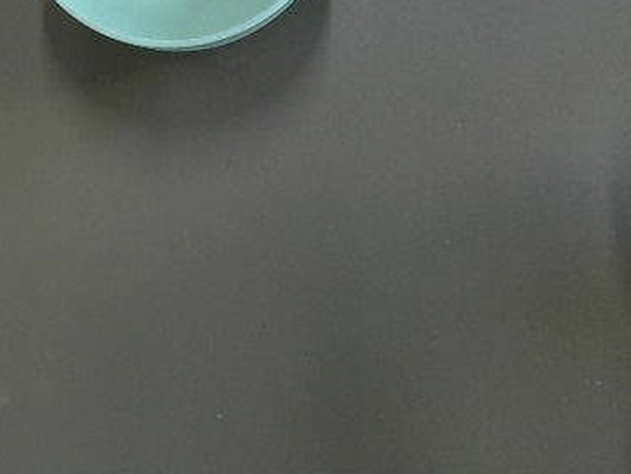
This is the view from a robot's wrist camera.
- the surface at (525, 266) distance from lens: 0.357 meters
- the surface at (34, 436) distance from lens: 0.361 meters
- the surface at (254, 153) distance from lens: 0.362 meters
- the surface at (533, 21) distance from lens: 0.360 meters
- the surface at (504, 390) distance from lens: 0.355 meters
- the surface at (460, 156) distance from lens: 0.359 meters
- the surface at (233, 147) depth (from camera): 0.362 meters
